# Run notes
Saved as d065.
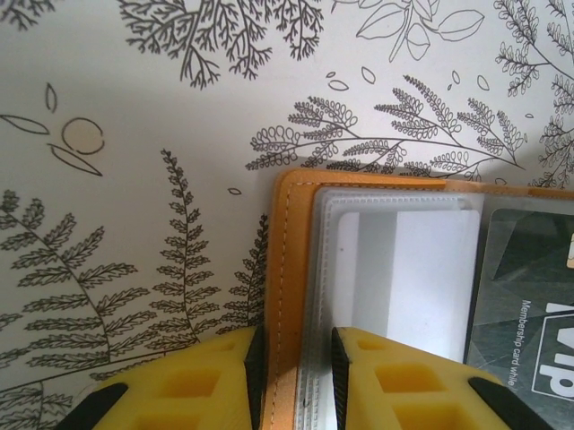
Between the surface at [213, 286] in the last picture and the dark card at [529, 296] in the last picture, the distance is 0.099 m.
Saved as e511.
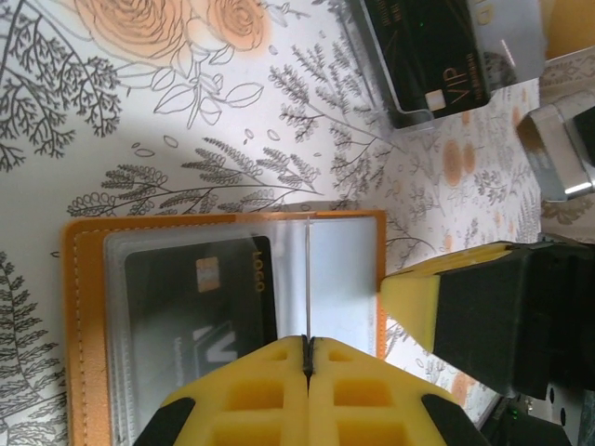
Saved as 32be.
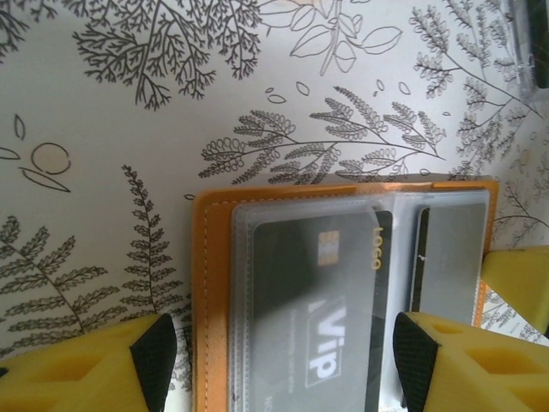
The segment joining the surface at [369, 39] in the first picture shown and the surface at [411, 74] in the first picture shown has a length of 0.017 m.
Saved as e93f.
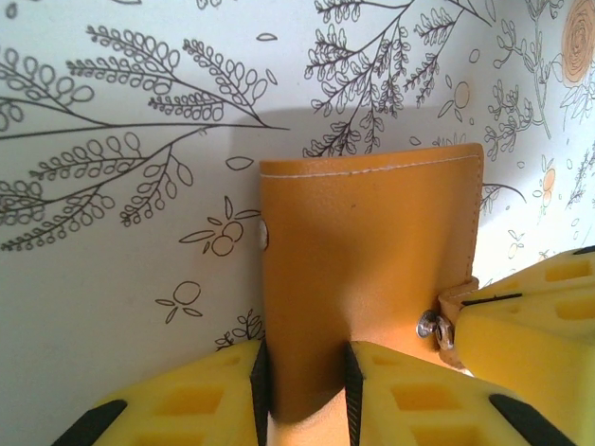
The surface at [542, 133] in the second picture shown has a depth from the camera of 0.148 m.
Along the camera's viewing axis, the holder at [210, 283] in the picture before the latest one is 0.093 m out.
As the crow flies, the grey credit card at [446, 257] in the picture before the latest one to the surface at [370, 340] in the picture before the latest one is 0.053 m.
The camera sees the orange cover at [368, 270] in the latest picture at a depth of 0.089 m.
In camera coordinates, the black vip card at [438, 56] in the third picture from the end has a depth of 0.189 m.
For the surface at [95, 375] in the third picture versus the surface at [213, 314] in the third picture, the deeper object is the surface at [213, 314] in the third picture.
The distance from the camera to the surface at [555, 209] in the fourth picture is 0.197 m.
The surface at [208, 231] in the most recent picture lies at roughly 0.081 m from the camera.
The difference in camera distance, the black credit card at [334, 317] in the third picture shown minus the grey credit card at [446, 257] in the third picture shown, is -0.033 m.
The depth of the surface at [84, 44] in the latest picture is 0.061 m.
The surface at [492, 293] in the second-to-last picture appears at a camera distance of 0.193 m.
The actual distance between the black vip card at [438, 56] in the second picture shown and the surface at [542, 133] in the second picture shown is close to 0.071 m.
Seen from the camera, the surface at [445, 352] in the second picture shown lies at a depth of 0.156 m.
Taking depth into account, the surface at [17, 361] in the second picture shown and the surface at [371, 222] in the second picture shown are 0.156 m apart.
